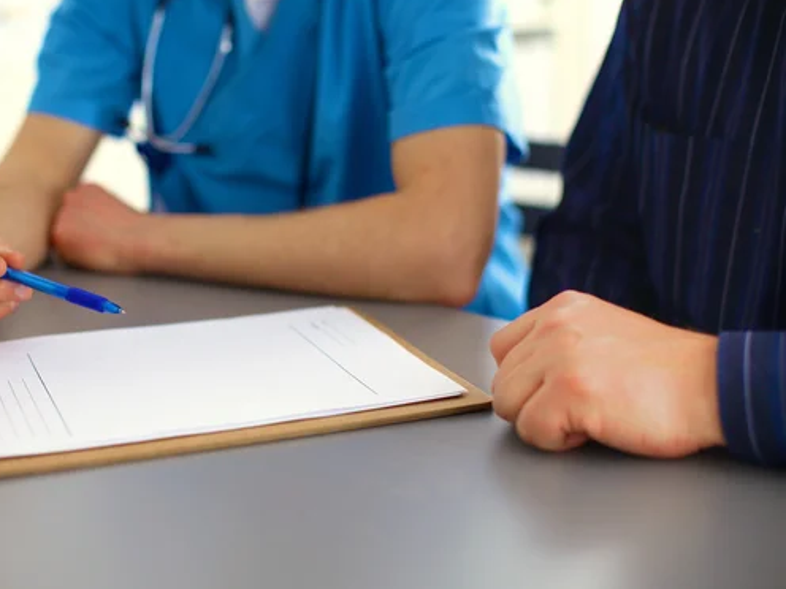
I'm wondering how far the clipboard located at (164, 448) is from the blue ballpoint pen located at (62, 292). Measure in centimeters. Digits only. 18.6
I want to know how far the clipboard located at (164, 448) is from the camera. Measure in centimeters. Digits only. 79.8
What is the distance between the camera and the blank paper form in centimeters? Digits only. 89.0
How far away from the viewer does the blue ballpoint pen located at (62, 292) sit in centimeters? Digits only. 95.1
